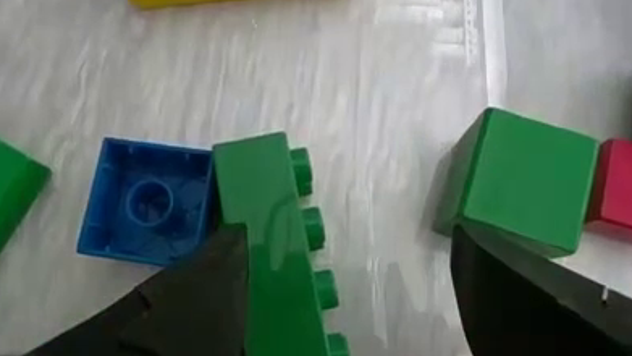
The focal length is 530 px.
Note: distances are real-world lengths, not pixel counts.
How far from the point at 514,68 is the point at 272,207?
97mm

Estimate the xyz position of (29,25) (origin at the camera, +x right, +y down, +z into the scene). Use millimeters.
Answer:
(-99, -53, 175)

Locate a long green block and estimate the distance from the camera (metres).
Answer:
(280, 274), 0.125 metres

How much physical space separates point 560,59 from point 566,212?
66 millimetres

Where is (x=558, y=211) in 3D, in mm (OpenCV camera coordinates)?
(59, 8, 131)

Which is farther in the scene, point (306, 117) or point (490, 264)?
point (306, 117)

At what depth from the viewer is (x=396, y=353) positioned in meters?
0.15

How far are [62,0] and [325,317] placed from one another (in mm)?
140

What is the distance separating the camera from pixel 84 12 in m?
0.18

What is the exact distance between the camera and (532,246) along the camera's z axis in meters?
0.13

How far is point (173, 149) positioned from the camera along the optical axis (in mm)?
138

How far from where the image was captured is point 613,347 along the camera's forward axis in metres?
0.06

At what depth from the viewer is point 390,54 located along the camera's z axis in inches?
6.81

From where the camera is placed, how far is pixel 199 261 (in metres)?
0.08

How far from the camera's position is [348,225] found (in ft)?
0.52

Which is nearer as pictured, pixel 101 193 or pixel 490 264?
pixel 490 264

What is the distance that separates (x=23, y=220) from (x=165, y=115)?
5.4 centimetres

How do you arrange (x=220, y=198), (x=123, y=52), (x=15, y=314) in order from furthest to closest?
(x=123, y=52), (x=15, y=314), (x=220, y=198)
